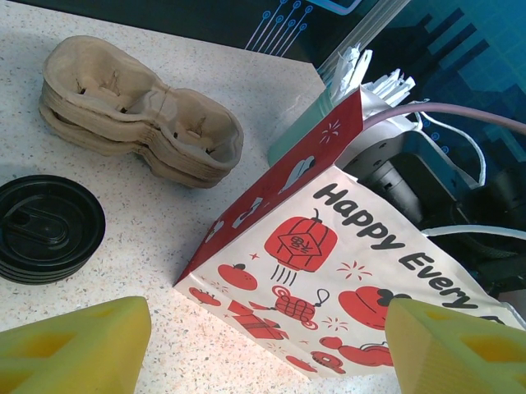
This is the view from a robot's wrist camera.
Does reaching the bag at [329, 271] mean moving the hand left or right?

right

With 200 mm more along my pointing direction, would I still be short of the bag at [329, 271]? (Y/N)

N

